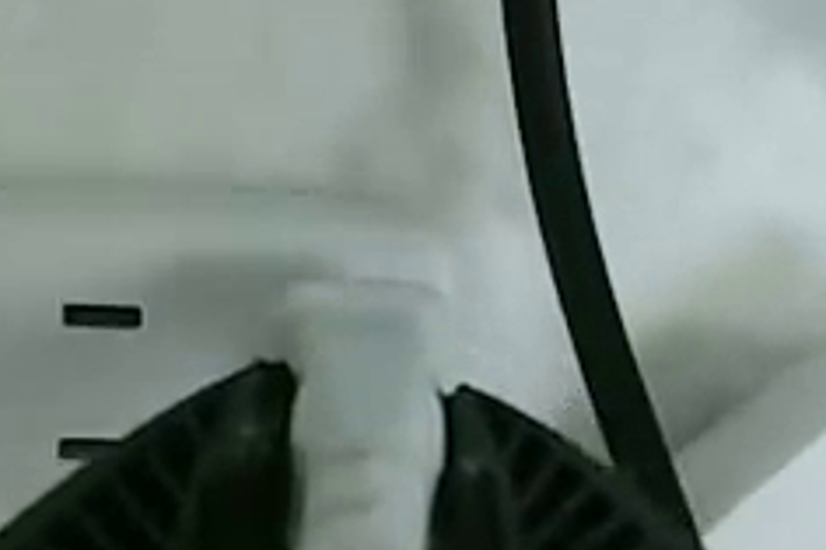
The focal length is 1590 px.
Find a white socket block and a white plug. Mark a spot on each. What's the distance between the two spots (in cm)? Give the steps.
White socket block: pixel (33, 296), depth ≈ 15.0 cm
White plug: pixel (358, 366), depth ≈ 13.4 cm
Offset across the image ≈ 3.1 cm
Depth offset = 15.0 - 13.4 = 1.6 cm
Total distance = √(offset across the image² + depth offset²) = √(3.1² + 1.6²) = 3.5 cm
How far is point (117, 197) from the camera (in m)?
0.154
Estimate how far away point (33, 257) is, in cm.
15.0
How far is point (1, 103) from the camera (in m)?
0.158
